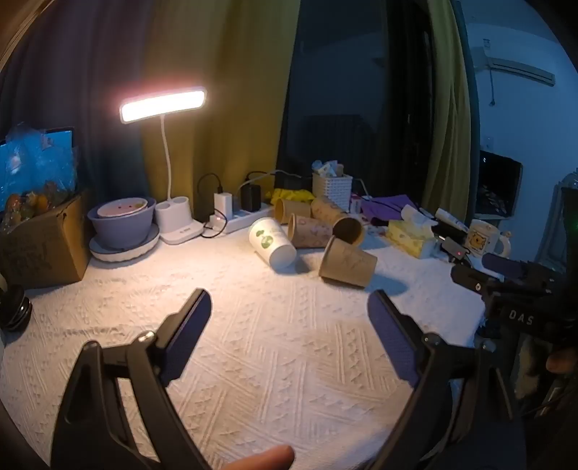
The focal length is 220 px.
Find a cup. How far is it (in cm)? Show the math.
Location: (267, 237)
Endpoints: (256, 221), (286, 266)
Apparent size = √((286 − 256)² + (266 − 221)²) = 54 px
True size ≈ 10.2 cm
Depth = focal length × true size ÷ apparent size = 220 × 10.2 ÷ 54 = 41.6 cm
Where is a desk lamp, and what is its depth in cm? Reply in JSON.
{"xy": [177, 226], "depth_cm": 47.0}
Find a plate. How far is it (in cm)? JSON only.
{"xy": [103, 253], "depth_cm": 31.3}
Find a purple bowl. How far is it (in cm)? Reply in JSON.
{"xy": [123, 232], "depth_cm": 33.8}
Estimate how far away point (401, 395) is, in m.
0.163
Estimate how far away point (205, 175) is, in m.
0.492
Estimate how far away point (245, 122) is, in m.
0.492
